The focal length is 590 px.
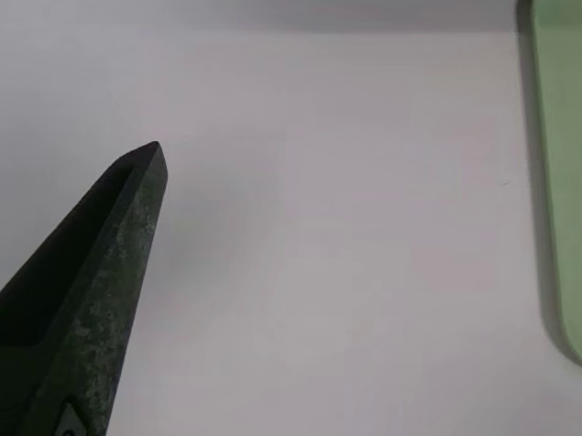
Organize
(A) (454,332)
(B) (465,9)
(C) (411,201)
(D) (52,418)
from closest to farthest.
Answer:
(D) (52,418) < (A) (454,332) < (C) (411,201) < (B) (465,9)

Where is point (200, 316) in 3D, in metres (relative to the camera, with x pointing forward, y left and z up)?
(0.354, 0.052, -0.057)

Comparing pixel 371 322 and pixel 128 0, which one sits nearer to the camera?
pixel 371 322

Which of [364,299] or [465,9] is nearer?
[364,299]

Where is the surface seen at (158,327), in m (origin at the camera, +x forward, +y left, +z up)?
(0.354, 0.076, -0.063)

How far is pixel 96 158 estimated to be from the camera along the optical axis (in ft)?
1.264

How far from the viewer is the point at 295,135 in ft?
1.239

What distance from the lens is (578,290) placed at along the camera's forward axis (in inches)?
13.17

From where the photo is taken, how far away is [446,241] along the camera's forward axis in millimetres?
351

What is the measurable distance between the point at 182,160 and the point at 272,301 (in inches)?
4.19

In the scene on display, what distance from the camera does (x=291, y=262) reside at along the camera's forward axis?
1.170 ft

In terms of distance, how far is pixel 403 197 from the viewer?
0.361 m

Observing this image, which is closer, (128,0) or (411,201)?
(411,201)

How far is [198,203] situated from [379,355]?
0.142 metres

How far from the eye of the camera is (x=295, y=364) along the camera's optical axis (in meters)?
0.342

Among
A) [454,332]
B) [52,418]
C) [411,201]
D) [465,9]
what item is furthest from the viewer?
[465,9]

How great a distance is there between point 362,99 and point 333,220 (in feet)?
0.274

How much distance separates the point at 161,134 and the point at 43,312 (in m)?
0.314

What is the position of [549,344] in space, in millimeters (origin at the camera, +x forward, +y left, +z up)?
(330, -148, -73)

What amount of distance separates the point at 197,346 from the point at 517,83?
0.260 m

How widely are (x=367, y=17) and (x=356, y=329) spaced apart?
0.209 meters

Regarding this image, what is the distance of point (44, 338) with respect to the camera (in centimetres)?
7.8

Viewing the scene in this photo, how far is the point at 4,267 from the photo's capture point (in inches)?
14.66
